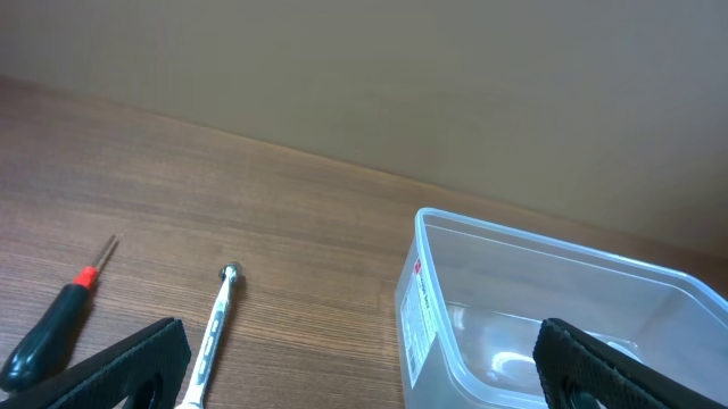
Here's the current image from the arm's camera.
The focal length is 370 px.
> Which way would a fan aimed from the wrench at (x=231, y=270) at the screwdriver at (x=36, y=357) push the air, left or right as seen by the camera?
left
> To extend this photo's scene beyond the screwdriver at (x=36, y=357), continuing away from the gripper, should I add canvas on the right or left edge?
left
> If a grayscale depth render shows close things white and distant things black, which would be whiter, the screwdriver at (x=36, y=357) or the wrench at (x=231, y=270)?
the screwdriver
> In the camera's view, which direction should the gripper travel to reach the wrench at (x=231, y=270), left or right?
left
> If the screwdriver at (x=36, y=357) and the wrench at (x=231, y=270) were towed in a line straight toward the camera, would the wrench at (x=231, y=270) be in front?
no
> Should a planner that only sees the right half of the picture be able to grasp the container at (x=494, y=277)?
yes
